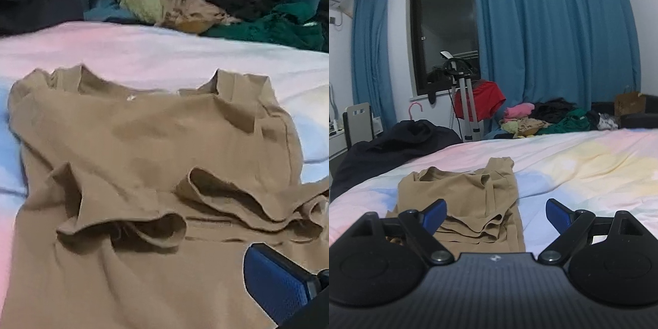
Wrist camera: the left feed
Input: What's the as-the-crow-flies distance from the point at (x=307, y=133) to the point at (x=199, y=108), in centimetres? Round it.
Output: approx. 17cm
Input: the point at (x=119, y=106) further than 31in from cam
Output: no
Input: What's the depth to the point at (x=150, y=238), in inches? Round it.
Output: approx. 11in
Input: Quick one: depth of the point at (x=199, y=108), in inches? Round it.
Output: approx. 16in
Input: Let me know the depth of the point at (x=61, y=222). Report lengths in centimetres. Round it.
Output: approx. 30cm
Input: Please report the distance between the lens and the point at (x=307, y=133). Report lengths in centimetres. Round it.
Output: approx. 50cm
